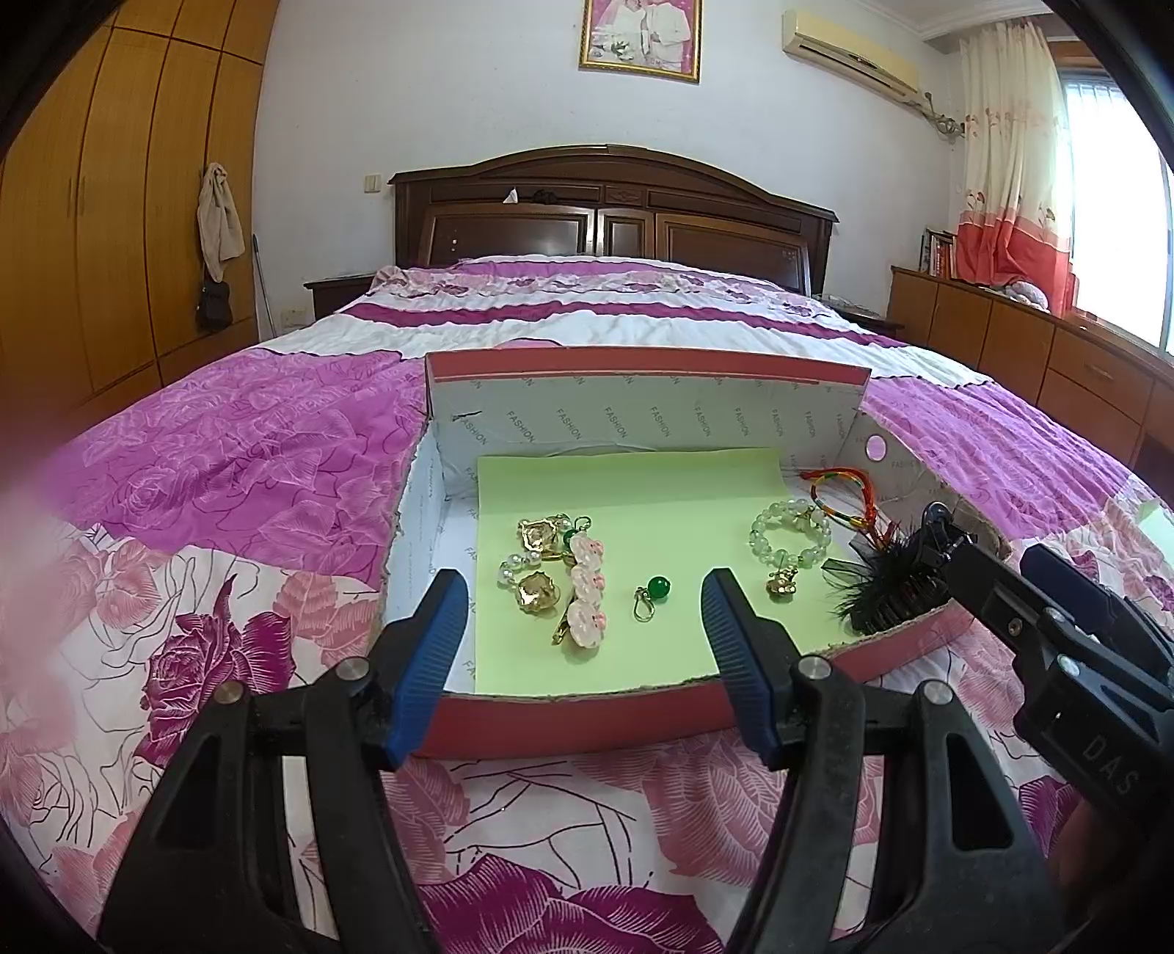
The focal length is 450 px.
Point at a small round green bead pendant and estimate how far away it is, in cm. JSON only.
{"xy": [658, 588], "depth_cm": 18.9}
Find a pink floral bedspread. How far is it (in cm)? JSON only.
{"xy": [210, 538], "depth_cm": 18.8}
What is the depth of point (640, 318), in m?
0.768
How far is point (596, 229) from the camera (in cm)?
170.5
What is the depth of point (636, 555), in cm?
21.6
